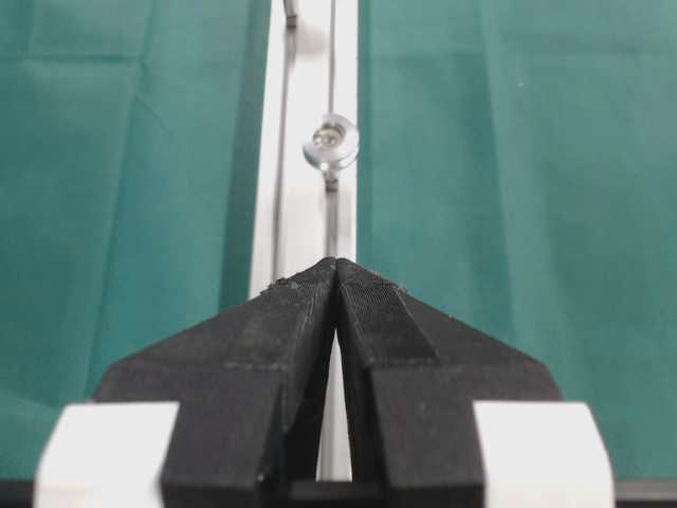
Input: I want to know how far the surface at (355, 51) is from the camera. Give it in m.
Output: 0.524 m or so.
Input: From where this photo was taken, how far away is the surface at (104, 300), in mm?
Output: 454 mm.
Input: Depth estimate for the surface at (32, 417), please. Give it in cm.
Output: The surface at (32, 417) sits about 42.1 cm away.
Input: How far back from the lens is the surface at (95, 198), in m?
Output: That's 0.490 m.
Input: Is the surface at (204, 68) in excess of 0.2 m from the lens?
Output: yes
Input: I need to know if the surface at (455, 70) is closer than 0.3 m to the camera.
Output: no
